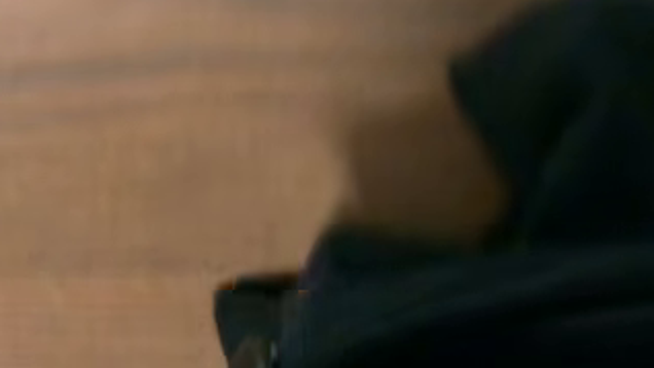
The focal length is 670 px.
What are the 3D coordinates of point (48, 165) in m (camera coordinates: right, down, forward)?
(-0.105, -0.007, 0.248)

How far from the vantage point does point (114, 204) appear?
9.23 inches

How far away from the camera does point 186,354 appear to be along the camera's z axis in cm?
21.9

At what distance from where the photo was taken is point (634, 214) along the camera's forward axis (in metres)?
0.17

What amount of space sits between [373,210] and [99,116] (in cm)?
11.0

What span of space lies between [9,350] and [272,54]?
15.0 centimetres

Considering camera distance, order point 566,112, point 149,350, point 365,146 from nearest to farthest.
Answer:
1. point 566,112
2. point 365,146
3. point 149,350

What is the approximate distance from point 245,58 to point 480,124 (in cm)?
8.0

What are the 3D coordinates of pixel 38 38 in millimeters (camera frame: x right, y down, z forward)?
(-114, -58, 255)

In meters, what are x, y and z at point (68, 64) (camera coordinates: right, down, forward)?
(-0.098, -0.045, 0.247)

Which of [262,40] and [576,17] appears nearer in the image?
[576,17]

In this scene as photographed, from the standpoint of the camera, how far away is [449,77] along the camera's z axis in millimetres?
190

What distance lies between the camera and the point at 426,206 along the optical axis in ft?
0.62

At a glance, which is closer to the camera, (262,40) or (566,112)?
(566,112)

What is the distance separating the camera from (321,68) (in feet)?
0.68

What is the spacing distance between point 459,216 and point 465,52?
0.05m

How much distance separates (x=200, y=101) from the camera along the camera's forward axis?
0.731 ft

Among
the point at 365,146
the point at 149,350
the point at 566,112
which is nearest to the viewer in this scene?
the point at 566,112

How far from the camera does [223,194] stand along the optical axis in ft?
0.71

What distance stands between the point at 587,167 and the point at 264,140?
0.10 metres

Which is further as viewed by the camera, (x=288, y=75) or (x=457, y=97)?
(x=288, y=75)

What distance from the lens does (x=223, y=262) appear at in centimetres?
21.6

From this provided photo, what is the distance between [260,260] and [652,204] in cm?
11.1
